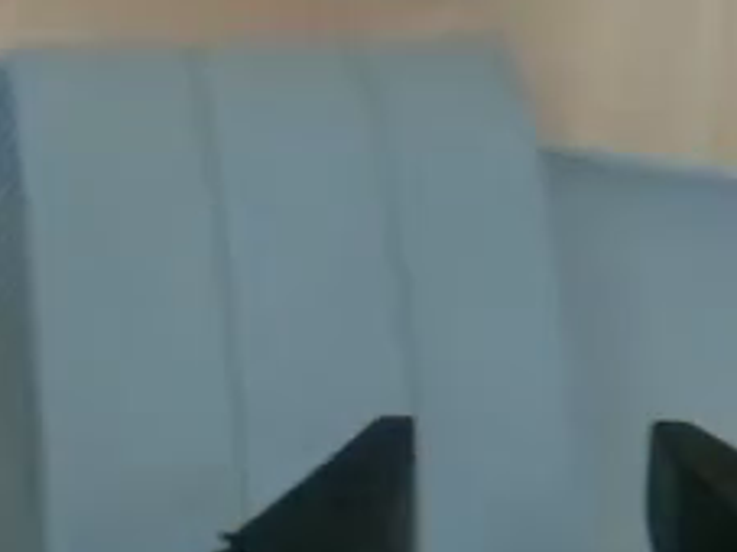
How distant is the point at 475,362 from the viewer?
0.499 ft

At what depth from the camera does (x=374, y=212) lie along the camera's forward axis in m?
0.148

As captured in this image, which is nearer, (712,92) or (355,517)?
(355,517)

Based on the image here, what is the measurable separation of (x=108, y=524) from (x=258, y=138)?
0.054m

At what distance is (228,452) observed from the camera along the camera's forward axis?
0.139 metres

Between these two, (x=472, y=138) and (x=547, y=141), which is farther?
(x=547, y=141)

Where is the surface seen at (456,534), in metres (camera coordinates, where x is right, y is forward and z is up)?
(0.013, 0.151, -0.037)

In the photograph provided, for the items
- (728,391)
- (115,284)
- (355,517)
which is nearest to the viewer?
(355,517)

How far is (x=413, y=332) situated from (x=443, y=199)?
2.0 cm

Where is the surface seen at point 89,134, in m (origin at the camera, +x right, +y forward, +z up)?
(-0.036, 0.139, 0.018)

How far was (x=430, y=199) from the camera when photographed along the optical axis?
15.1cm

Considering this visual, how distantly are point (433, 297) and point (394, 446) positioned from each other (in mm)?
55

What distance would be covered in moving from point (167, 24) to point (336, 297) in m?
0.079

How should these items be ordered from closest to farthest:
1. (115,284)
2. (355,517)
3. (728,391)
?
(355,517)
(115,284)
(728,391)

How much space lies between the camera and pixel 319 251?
0.146m

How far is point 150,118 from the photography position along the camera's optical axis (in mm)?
142

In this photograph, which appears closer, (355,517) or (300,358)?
(355,517)

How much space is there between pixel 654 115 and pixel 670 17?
0.028m

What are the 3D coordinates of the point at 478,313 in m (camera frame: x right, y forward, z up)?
(0.016, 0.152, -0.005)

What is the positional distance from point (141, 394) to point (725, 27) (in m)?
0.206

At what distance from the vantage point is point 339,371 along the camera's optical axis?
145mm

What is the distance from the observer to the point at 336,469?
0.091m

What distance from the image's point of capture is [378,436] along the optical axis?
10.0 cm
